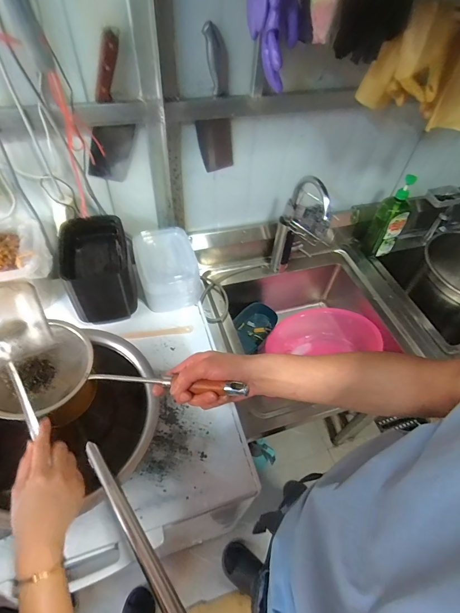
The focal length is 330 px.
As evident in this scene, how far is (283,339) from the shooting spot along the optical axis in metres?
1.160

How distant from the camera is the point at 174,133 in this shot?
28.95 inches

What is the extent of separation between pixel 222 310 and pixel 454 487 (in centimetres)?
75.6

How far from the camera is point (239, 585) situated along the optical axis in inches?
44.95

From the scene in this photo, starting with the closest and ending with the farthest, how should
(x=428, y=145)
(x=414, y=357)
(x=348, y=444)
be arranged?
(x=414, y=357) → (x=428, y=145) → (x=348, y=444)

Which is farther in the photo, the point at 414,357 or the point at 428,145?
the point at 428,145

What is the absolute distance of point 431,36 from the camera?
21.43 inches

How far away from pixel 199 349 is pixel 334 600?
1.812 feet

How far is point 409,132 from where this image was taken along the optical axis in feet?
3.002

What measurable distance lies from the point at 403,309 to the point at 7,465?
43.97 inches

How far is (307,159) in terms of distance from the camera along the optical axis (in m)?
0.913

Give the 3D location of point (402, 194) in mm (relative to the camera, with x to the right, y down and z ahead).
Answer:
(513, -335, 983)

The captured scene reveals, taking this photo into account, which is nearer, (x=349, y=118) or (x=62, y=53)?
(x=62, y=53)

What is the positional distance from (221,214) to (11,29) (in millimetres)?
578

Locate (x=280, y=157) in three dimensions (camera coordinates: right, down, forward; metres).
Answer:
(0.134, -0.394, 0.873)

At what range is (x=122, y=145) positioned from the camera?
2.405 feet

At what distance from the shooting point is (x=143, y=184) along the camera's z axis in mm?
826

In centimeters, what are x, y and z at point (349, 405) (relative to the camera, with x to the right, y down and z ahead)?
(16.3, 13.5, 45.1)

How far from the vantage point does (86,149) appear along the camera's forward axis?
676 mm

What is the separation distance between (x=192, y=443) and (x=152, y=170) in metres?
0.631

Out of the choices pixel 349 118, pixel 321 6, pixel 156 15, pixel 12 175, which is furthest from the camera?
pixel 349 118

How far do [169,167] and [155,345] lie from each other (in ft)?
1.403

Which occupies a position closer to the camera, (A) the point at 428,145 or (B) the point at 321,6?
(B) the point at 321,6
